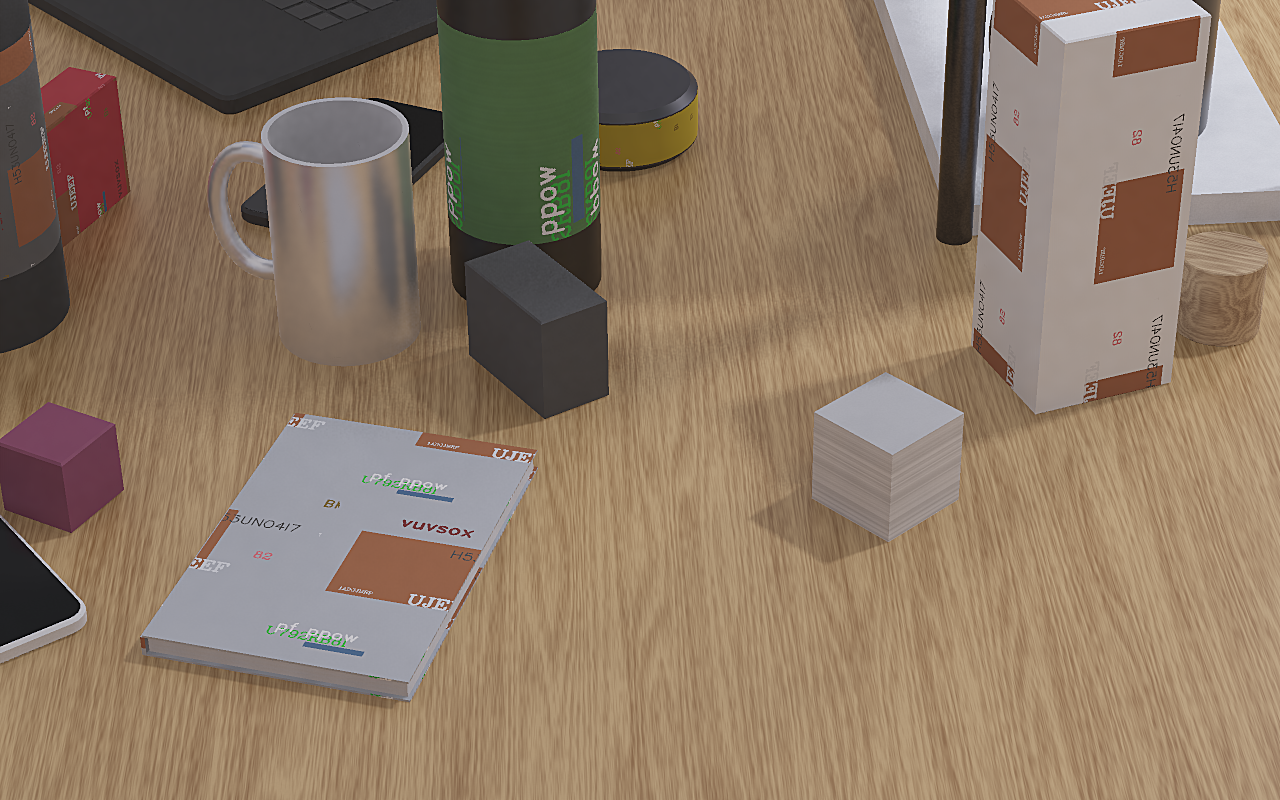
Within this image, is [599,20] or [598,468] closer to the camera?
[598,468]

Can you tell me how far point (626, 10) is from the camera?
1.691 m

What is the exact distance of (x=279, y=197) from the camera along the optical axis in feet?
4.356

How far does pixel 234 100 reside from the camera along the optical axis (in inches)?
62.14

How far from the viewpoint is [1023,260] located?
1302mm

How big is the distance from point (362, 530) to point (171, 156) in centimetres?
38.6

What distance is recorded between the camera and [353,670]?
1.155 metres

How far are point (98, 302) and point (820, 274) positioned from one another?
0.362m

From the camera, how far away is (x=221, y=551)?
4.016 feet

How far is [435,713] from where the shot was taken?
1148 mm

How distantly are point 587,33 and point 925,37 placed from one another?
33.4 cm

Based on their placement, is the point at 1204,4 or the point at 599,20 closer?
the point at 1204,4

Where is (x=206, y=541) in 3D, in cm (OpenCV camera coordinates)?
(-18.8, 6.1, 123.2)

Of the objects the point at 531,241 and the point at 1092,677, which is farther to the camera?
the point at 531,241

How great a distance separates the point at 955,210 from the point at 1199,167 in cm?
14.1

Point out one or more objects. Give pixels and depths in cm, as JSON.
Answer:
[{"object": "book", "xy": [344, 557], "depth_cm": 122.0}]

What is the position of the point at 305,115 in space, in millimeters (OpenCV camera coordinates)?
(-160, -136, 1360)

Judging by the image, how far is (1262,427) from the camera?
1.315 metres
